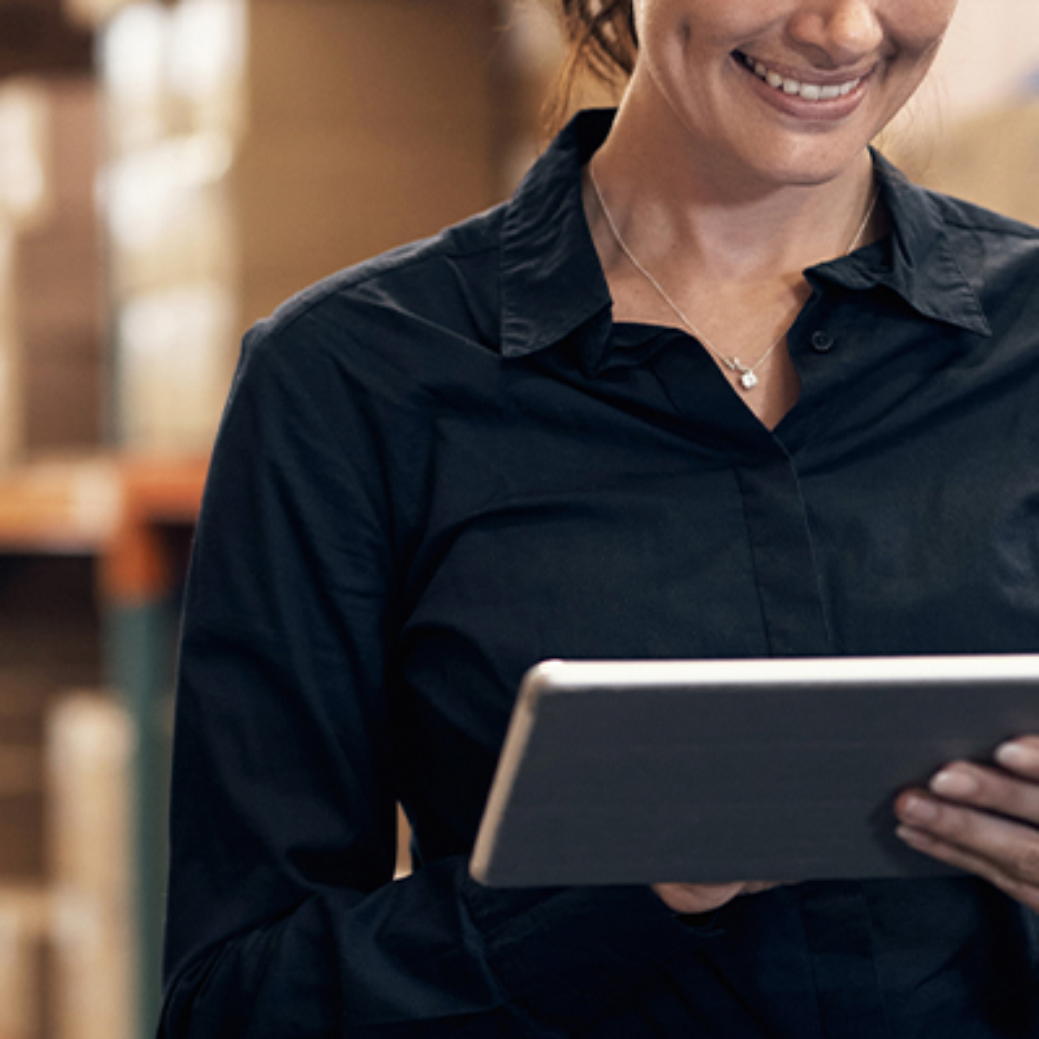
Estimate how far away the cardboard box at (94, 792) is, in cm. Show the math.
Opposite edges: (90, 689), (90, 894)
True size ≈ 33.5 cm
Size in the image = 894 - 689 = 205 px
Focal length ≈ 2340 px
Depth = focal length · true size / size in the image = 2340 · 33.5 / 205 = 382.4 cm
